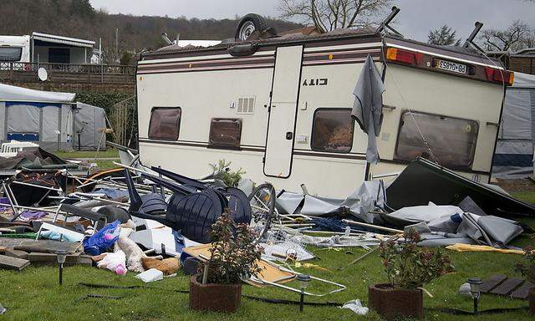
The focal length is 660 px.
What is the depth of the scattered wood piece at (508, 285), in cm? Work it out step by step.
Endpoints: (490, 292), (523, 281)
Actual span ~ 32.6 cm
Span in pixels = sqrt((523 - 490)**2 + (292 - 281)**2) = 35 px
Depth = focal length * actual span / span in pixels = 660 * 32.6 / 35 = 614.7 cm
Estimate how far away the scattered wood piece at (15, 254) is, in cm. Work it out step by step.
Endpoints: (4, 251), (27, 255)
Actual span ~ 22.8 cm
Span in pixels = sqrt((27 - 4)**2 + (255 - 251)**2) = 23 px
Depth = focal length * actual span / span in pixels = 660 * 22.8 / 23 = 654.3 cm
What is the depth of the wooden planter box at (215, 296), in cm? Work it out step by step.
Endpoints: (189, 293), (241, 296)
Actual span ~ 39.0 cm
Span in pixels = sqrt((241 - 189)**2 + (296 - 293)**2) = 52 px
Depth = focal length * actual span / span in pixels = 660 * 39.0 / 52 = 495.0 cm
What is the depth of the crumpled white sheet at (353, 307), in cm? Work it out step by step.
Endpoints: (344, 303), (367, 312)
Actual span ~ 20.2 cm
Span in pixels = sqrt((367 - 344)**2 + (312 - 303)**2) = 25 px
Depth = focal length * actual span / span in pixels = 660 * 20.2 / 25 = 533.3 cm
